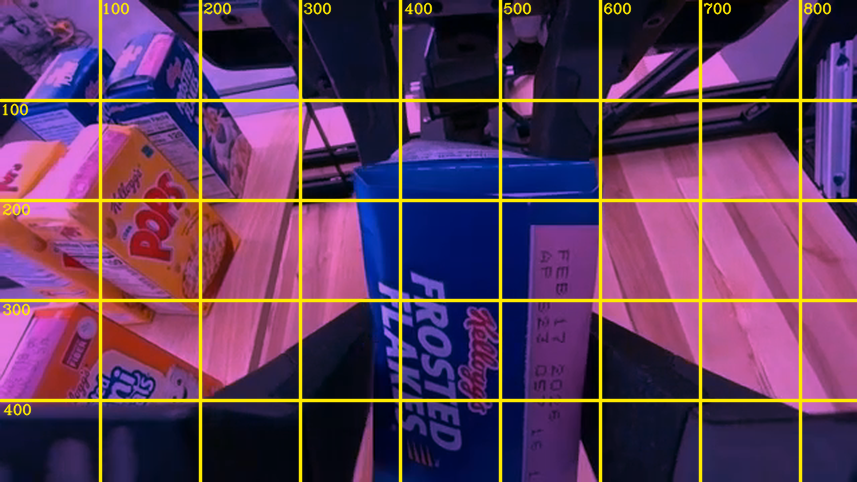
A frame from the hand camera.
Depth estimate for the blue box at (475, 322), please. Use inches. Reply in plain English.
The distance from the camera to the blue box at (475, 322) is 3.1 in.
